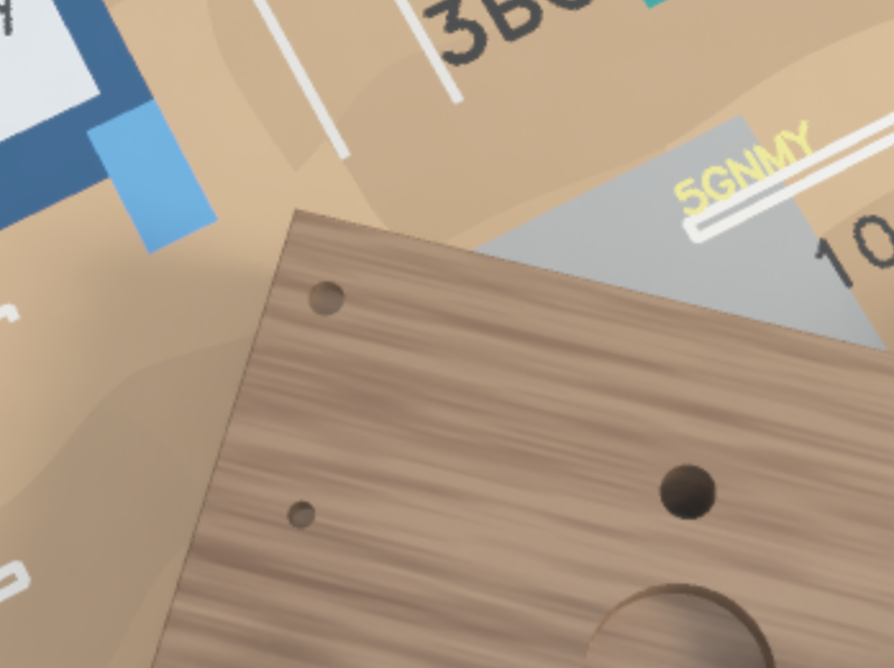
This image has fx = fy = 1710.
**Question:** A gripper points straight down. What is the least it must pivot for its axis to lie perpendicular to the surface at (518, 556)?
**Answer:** 0 degrees.

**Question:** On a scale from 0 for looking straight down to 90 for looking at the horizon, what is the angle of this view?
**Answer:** 18 degrees.

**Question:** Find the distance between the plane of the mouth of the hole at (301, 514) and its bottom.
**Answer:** 6 millimetres.

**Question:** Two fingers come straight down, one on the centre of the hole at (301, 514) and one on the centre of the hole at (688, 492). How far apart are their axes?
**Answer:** 59 millimetres.

